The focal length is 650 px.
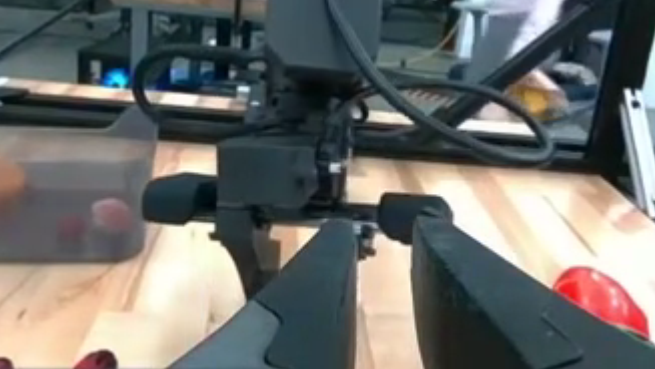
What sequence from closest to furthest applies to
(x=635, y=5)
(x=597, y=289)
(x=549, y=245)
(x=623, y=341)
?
(x=623, y=341)
(x=597, y=289)
(x=549, y=245)
(x=635, y=5)

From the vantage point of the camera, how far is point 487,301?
0.075 m

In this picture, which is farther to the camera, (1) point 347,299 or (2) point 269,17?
(2) point 269,17

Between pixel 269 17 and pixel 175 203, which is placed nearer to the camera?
pixel 269 17

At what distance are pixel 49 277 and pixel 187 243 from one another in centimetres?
10.6

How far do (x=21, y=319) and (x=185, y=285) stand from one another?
0.106 metres

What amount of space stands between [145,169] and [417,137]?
1.226 ft

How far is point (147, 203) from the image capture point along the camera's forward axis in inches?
15.59

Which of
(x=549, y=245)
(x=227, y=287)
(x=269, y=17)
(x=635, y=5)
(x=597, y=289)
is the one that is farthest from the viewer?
(x=635, y=5)

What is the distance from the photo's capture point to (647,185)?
2.284 ft

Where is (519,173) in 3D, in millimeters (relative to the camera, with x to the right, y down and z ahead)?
(221, -14, 752)

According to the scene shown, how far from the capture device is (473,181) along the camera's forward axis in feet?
2.337

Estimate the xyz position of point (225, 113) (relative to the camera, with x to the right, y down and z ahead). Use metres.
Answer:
(-0.120, -0.084, 0.758)

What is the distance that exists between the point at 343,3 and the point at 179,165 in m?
0.379

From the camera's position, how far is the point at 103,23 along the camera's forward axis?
384.6 centimetres

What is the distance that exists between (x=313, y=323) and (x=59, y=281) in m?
0.416

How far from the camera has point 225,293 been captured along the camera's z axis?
457mm

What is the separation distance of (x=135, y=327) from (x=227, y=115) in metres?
0.386

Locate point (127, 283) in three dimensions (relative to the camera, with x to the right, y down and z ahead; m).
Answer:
(-0.138, 0.068, 0.452)

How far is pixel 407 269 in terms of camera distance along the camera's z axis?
518 mm

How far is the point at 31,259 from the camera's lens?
17.70 inches

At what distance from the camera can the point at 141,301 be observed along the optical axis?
1.426 ft

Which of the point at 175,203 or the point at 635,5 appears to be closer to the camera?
the point at 175,203
